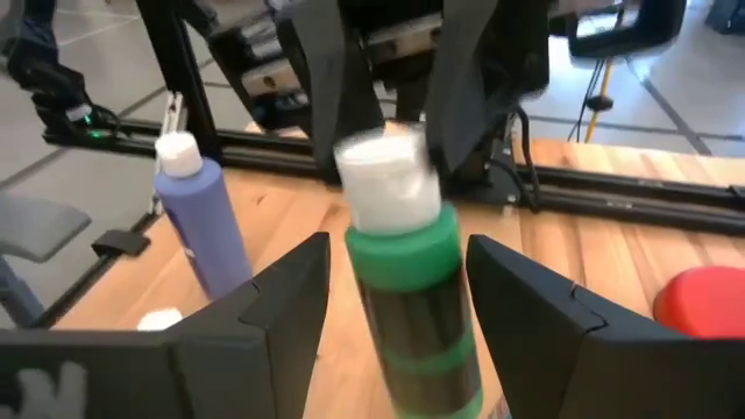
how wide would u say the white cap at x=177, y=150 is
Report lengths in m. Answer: It's about 0.027 m across.
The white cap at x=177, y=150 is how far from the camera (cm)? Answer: 26.9 cm, roughly.
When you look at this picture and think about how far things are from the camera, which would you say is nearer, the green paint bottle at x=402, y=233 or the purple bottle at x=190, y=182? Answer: Looks like the green paint bottle.
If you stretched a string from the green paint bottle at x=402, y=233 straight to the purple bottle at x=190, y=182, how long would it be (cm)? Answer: About 22.9 cm.
